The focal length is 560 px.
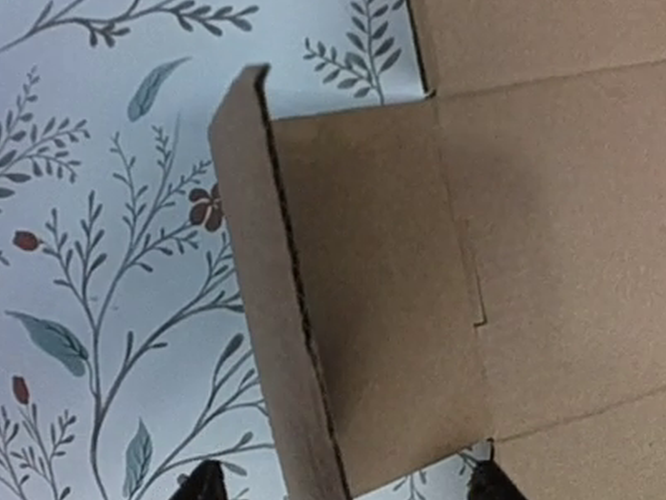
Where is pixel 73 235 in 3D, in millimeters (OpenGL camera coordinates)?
(-78, 3, -158)

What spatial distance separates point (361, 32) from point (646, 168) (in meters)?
0.10

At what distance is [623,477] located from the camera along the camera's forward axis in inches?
6.31

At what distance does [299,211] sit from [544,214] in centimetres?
7.0

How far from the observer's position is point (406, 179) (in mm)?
154

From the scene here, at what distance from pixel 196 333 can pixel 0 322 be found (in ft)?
0.22

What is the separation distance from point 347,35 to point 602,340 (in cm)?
11.8

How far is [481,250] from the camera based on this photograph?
15.5cm

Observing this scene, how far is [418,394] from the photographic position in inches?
6.27

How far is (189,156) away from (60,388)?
8.5 centimetres

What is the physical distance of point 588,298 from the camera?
15.6 cm

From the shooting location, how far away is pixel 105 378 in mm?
162

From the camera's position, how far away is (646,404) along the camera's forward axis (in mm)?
158

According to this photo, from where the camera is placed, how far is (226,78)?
0.15 meters

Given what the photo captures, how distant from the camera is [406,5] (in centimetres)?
15.1

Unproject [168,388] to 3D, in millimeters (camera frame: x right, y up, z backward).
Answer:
(-49, -42, -161)

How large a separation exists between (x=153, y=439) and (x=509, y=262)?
0.12 metres

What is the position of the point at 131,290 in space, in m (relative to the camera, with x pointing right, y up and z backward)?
(-0.059, -0.013, -0.159)
